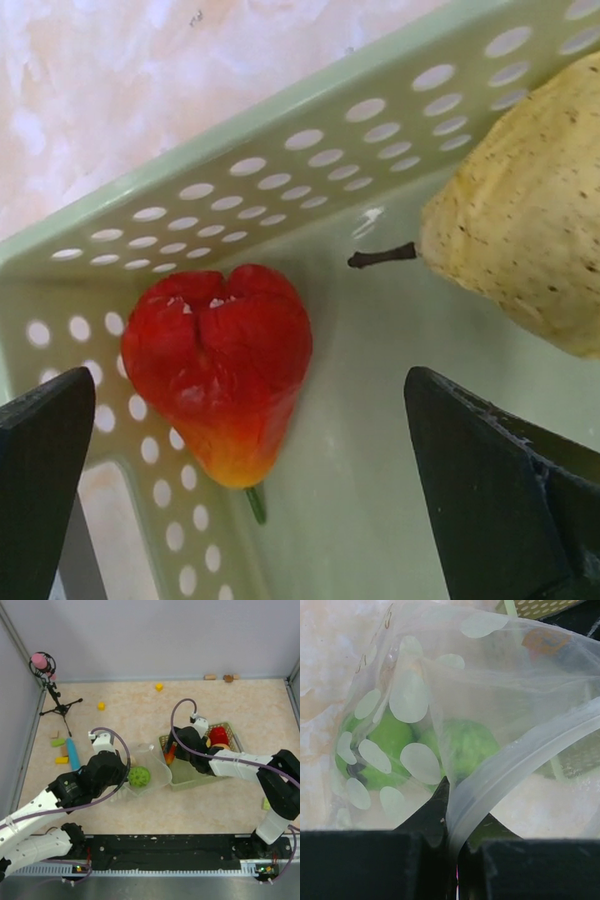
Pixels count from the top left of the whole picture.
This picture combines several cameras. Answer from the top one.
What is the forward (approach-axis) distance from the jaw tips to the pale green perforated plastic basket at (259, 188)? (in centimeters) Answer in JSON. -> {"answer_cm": 4}
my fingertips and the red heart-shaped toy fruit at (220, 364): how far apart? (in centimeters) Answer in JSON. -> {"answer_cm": 1}
